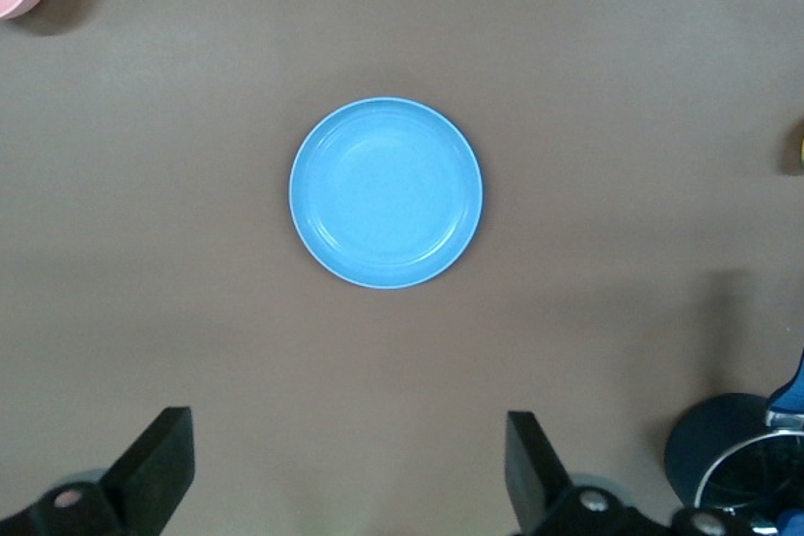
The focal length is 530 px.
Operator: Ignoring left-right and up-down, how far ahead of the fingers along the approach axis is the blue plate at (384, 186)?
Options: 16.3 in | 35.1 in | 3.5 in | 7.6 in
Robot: 16.3 in
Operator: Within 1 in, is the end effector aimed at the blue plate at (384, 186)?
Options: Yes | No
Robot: No
